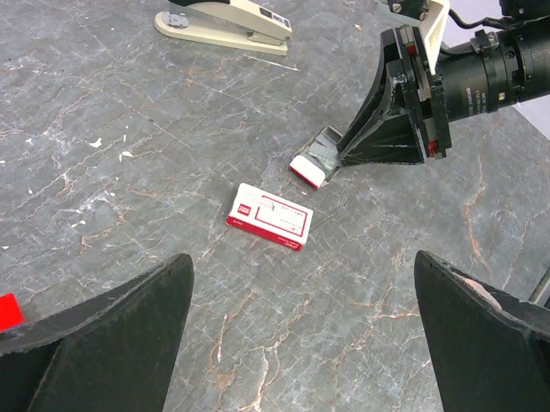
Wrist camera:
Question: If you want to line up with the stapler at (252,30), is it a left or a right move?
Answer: left

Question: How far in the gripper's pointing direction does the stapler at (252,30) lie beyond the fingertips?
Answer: 36.7 cm

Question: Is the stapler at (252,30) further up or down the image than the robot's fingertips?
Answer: up

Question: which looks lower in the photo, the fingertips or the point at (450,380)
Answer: the point at (450,380)

